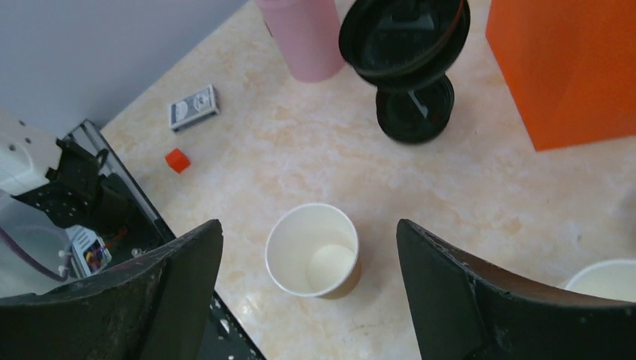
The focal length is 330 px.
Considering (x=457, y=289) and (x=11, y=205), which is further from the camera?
(x=11, y=205)

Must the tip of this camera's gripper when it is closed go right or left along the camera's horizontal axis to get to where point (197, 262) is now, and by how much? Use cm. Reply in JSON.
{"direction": "left", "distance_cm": 3.7}

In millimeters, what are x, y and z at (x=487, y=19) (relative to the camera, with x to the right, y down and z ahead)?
(256, -247, 486)

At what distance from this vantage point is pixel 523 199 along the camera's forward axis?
34.6 cm

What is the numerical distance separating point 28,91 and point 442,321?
0.776 m

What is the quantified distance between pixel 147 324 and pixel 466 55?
0.512m

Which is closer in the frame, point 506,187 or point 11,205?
point 506,187

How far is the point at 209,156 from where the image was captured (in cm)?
51.8

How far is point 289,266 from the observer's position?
0.335 m

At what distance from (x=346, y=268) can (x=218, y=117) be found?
0.349 metres

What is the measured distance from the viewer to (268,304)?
37.4 cm

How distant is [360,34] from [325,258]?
0.790 feet

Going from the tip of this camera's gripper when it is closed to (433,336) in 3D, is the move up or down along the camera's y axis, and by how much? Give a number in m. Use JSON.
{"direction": "down", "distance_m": 0.026}

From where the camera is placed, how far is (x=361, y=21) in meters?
0.258

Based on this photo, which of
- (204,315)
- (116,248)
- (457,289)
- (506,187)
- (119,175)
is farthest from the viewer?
(119,175)

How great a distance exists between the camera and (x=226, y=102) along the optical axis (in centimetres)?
57.1

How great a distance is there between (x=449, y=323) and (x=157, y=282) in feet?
0.255

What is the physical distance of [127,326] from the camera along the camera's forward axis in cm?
6.8

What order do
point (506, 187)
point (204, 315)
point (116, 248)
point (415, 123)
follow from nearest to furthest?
point (204, 315), point (506, 187), point (415, 123), point (116, 248)

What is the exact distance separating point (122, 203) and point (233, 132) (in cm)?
19.6

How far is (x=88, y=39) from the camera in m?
0.605

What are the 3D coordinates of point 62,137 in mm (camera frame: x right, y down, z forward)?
(-527, -92, 660)

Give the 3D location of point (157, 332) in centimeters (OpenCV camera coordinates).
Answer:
(-4.1, 3.8, 8.2)

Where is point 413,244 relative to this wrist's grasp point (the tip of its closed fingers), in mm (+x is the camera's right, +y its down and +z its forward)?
(39, 2, -31)

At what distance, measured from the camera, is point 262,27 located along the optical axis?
25.66 inches

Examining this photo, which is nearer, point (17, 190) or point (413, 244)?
point (413, 244)

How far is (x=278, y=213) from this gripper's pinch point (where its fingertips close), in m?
0.285
